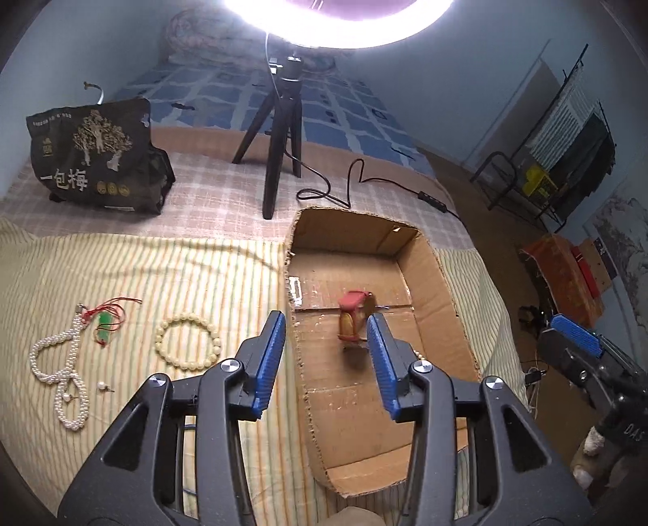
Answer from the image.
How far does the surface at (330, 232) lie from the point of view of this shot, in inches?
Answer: about 11.3 inches
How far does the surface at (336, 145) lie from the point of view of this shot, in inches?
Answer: about 21.0 inches
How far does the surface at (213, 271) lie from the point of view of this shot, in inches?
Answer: about 9.6 inches
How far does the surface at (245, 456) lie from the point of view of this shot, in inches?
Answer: about 6.0 inches
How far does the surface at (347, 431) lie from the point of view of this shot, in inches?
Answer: about 7.4 inches
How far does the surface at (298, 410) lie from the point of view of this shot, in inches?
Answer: about 7.6 inches
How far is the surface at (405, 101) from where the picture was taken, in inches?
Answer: about 56.1 inches
